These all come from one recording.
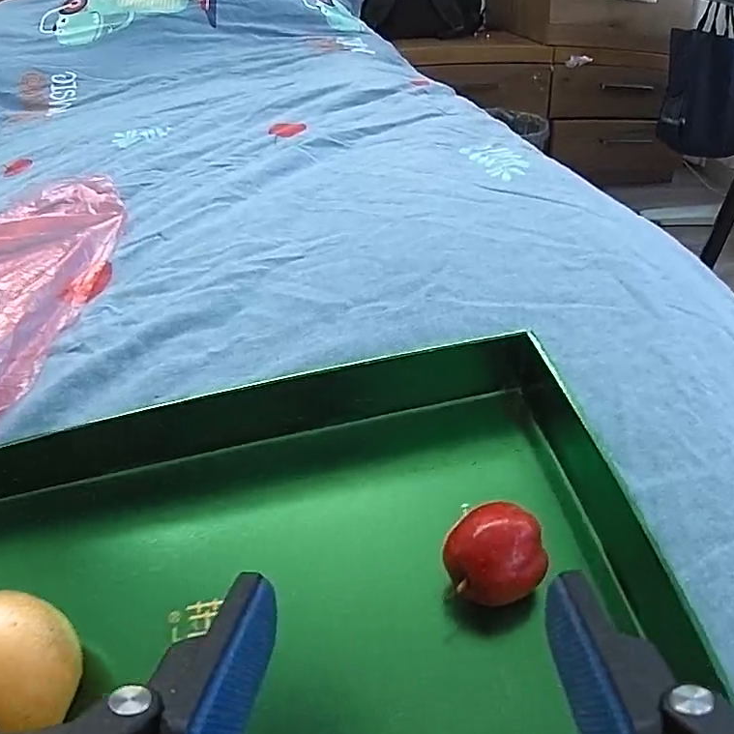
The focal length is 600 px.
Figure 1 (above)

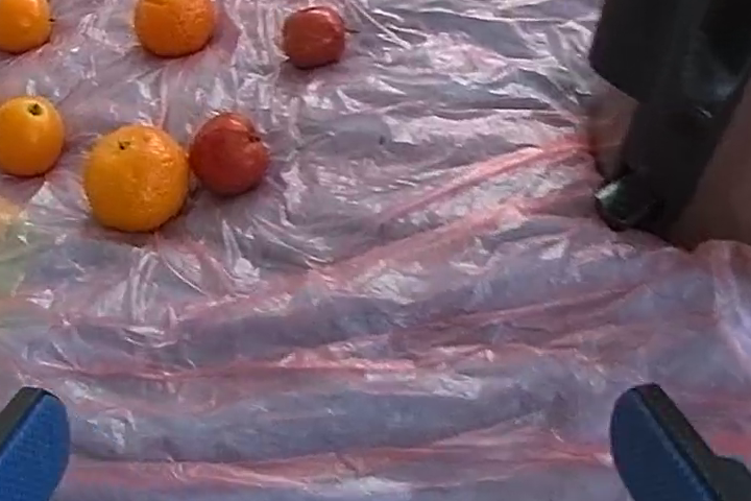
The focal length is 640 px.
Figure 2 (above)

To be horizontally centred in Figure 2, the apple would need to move right.
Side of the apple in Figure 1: right.
